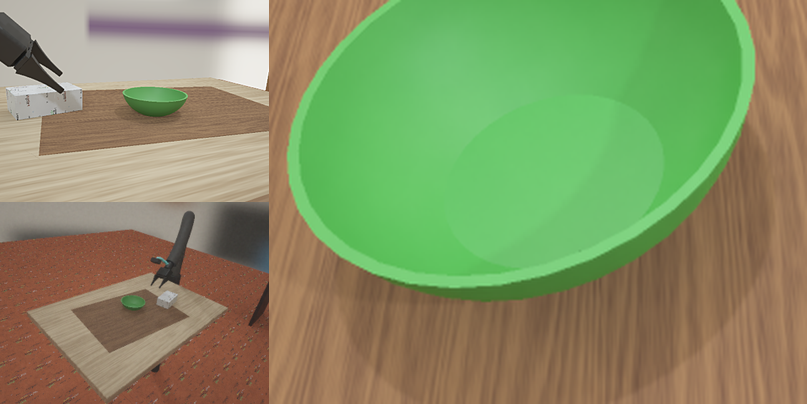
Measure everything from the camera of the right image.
### Which is nearer in depth, point (399,361) or the bowl at (523,119)?
(A) point (399,361)
(B) the bowl at (523,119)
(A) point (399,361)

### Let me check the distance from the bowl at (523,119) to point (399,361).
(A) 82 millimetres
(B) 42 millimetres
(C) 22 millimetres
(D) 159 millimetres
(A) 82 millimetres

### Range to point (580,209)?
(A) 86 millimetres
(B) 247 millimetres
(C) 145 millimetres
(B) 247 millimetres

